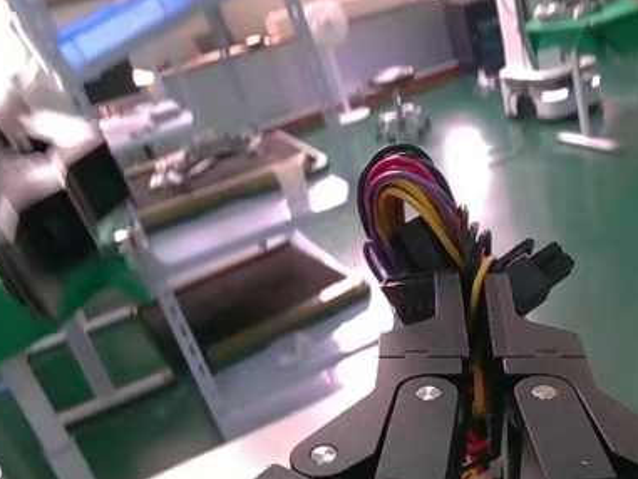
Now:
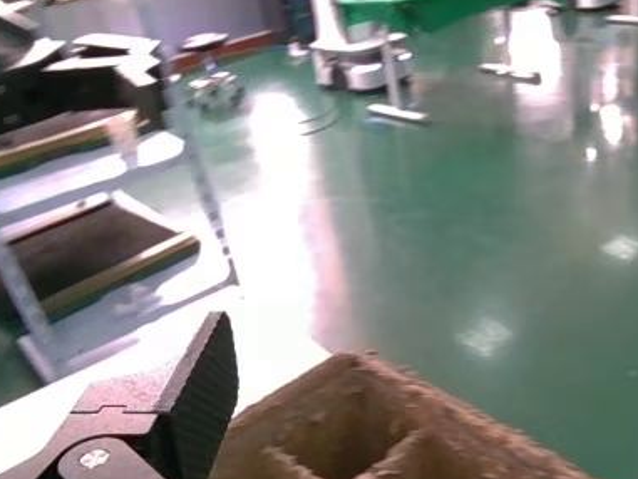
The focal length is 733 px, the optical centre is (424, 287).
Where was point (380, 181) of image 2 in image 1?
[566, 215]
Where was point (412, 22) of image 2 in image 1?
[604, 45]
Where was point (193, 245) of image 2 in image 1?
[362, 291]
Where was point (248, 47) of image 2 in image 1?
[436, 79]
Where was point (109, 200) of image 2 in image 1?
[287, 241]
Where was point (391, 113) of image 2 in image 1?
[580, 142]
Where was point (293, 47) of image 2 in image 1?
[481, 77]
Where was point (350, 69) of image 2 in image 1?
[538, 97]
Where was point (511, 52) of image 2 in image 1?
out of view
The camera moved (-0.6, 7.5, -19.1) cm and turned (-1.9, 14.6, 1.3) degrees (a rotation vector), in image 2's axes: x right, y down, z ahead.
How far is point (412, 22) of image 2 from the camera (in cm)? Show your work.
Same point in image 1: (604, 45)
Lens distortion: small
Without the rotation = (604, 45) rotated by (1.9, -14.6, -1.3) degrees = (409, 23)
Parallax in x = 409 - 412 = -3 px, too small to triangulate
Depth by eye: about 393.7 cm
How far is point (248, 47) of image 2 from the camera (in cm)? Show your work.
Same point in image 1: (436, 79)
Lens distortion: small
Without the rotation = (436, 79) rotated by (1.9, -14.6, -1.3) degrees = (240, 48)
Parallax in x = 240 - 248 = -8 px, too small to triangulate
Depth by eye: about 693.3 cm
